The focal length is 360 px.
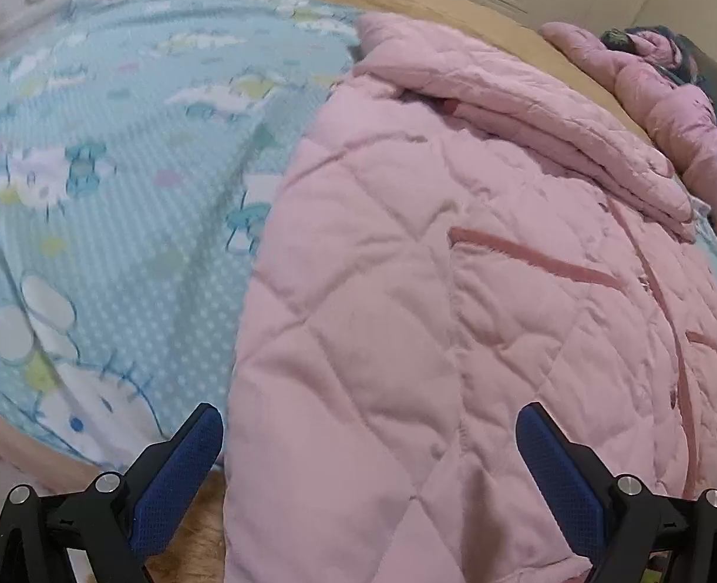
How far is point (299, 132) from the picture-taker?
23.9 centimetres

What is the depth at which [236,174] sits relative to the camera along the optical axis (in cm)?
19.7

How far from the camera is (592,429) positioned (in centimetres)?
13.6

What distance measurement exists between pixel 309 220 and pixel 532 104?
24.6 centimetres

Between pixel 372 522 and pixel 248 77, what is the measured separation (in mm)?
333

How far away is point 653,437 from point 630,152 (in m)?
0.31

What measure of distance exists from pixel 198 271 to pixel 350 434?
0.340 ft

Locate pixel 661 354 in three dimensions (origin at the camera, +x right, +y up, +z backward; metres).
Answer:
(0.208, -0.040, -0.181)

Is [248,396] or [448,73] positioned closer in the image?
[248,396]

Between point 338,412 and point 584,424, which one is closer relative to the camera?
point 338,412

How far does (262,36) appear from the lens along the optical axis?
1.144 feet

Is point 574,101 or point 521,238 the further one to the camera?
point 574,101

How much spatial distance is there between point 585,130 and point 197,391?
1.211 ft

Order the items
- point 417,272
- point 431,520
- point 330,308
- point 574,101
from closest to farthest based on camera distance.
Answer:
1. point 431,520
2. point 330,308
3. point 417,272
4. point 574,101

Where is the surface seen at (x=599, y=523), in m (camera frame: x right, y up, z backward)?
(0.053, -0.050, -0.054)

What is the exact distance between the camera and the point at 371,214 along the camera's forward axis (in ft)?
0.53

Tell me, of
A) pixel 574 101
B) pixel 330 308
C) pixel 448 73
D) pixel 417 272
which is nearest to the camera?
pixel 330 308

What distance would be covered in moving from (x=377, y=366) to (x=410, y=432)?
0.03 m

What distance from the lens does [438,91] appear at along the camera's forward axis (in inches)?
10.59

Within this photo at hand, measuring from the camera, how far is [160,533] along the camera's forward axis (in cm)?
6.2

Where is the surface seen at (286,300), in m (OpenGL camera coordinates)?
(-0.026, -0.003, -0.128)

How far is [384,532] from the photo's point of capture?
9.0 centimetres

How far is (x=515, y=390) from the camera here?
13.9 centimetres
